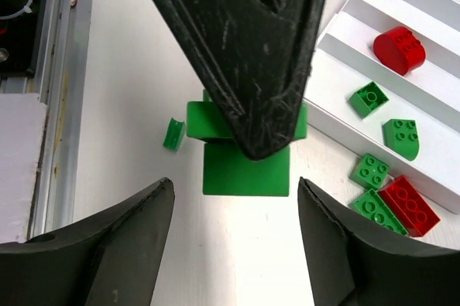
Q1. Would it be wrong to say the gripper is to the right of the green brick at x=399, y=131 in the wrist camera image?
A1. Yes.

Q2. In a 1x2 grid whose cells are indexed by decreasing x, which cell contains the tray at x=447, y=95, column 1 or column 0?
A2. Column 0.

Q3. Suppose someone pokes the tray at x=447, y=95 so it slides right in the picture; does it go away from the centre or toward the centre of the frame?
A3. Away from the centre.

